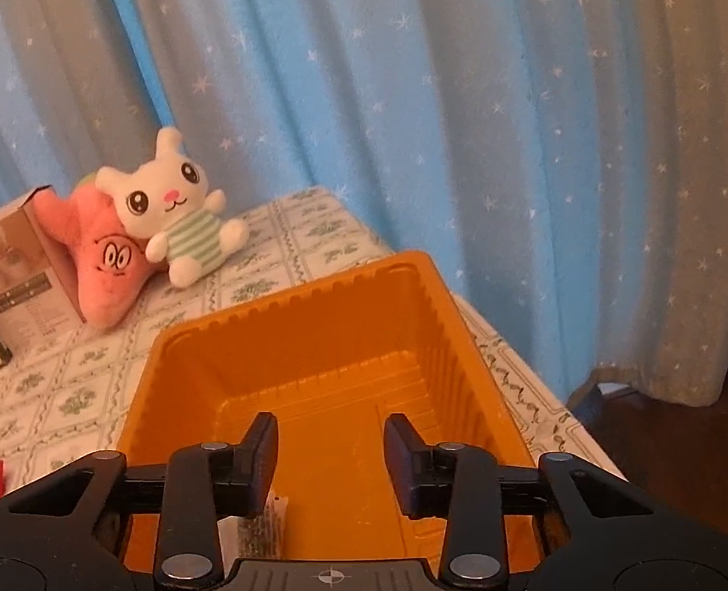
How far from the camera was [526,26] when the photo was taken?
680mm

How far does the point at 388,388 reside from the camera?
1.110 ft

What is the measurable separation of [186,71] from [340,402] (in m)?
0.570

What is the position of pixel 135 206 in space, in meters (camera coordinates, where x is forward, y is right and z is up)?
(0.523, -0.263, 0.106)

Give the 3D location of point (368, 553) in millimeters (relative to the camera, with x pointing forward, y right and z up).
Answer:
(235, 4, -136)

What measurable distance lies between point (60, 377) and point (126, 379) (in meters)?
0.122

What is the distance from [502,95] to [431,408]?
1.919 ft

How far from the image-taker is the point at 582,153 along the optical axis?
80.9 centimetres

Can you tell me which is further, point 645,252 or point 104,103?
point 645,252

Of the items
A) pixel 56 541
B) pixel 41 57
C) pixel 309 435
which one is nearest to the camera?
pixel 56 541

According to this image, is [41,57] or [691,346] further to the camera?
[691,346]

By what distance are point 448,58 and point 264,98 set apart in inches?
11.56

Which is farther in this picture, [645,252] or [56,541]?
[645,252]

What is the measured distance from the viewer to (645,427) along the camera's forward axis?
1035 millimetres

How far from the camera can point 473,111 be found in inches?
29.24

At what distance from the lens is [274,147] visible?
0.738 meters

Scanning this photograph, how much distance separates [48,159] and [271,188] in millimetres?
434

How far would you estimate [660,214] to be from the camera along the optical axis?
2.817ft

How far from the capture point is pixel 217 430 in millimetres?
344

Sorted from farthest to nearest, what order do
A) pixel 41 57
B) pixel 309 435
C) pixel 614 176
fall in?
pixel 614 176, pixel 41 57, pixel 309 435

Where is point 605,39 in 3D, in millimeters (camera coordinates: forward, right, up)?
(700, 428, 445)

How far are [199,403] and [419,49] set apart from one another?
0.633 metres

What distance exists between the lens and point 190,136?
2.293 ft
